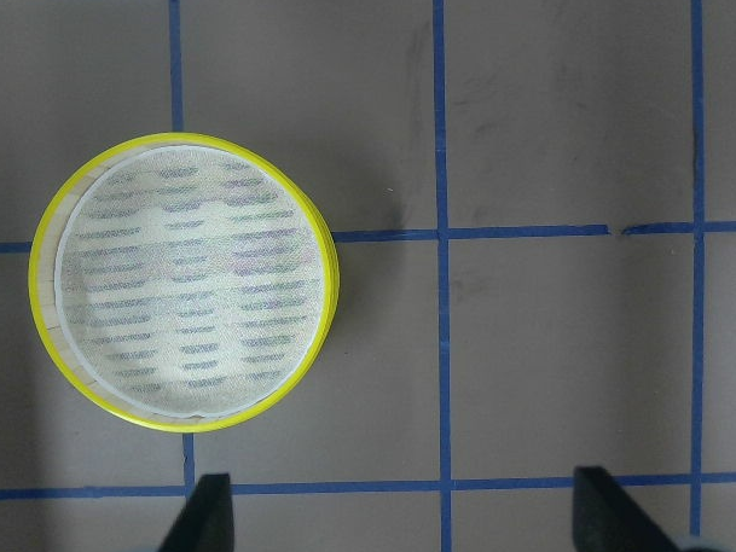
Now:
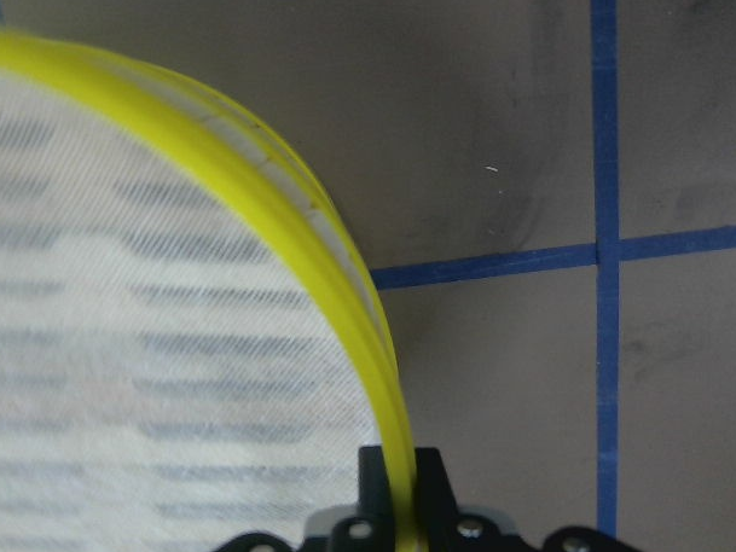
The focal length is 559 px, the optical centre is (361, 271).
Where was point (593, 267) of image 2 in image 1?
[436, 241]
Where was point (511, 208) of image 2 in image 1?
[398, 208]
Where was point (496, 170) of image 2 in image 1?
[392, 190]
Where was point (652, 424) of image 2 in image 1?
[466, 327]
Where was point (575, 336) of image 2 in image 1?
[428, 275]
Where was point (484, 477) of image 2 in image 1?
[380, 351]
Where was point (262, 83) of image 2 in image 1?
[291, 142]
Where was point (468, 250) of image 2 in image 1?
[377, 227]
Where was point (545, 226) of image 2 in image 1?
[414, 218]
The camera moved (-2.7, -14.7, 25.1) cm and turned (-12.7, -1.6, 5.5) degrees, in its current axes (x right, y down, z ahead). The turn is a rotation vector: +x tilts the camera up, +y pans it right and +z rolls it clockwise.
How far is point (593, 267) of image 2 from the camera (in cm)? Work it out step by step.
In image 1: (436, 241)
Lens distortion: small
Without the rotation = (436, 241) rotated by (12.7, 1.6, -5.5) degrees = (446, 105)
Disparity in y = 105 - 267 = -162 px
Pixels from centre = 105 - 271 = -166 px
Depth = (focal length * move down - pixels from centre * move ahead) / disparity = (559 * (-14.7) - (-166) * 25.1) / (-162) = (-8217.3 - (-4166.6)) / (-162) = -4050.7 / (-162) = 25.0 cm
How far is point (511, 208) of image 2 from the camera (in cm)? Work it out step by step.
In image 1: (398, 208)
Lens distortion: small
Without the rotation = (398, 208) rotated by (12.7, 1.6, -5.5) degrees = (403, 73)
Disparity in y = 73 - 208 = -135 px
Pixels from centre = 73 - 271 = -198 px
Depth = (focal length * move down - pixels from centre * move ahead) / disparity = (559 * (-14.7) - (-198) * 25.1) / (-135) = (-8217.3 - (-4969.8)) / (-135) = -3247.5 / (-135) = 24.1 cm
